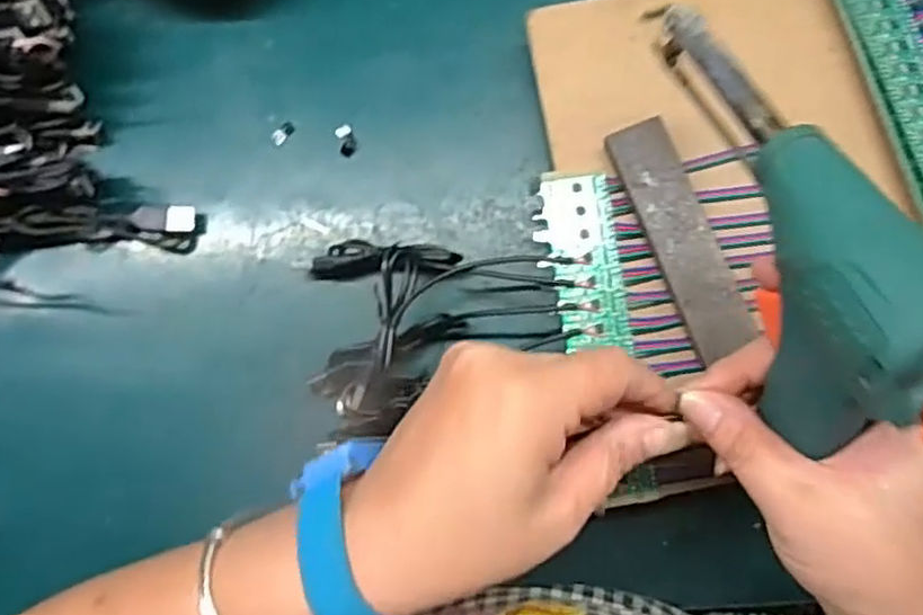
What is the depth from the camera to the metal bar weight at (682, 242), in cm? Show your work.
Edge pixels: (633, 125), (734, 353)
Actual span parallel to the image plane ≈ 12.3 cm
Span in the image = sqrt((734 - 633)^2 + (353 - 125)^2) = 249 px
Focal length ≈ 770 px
Distance = focal length * actual span / span in the image = 770 * 12.3 / 249 = 38.0 cm
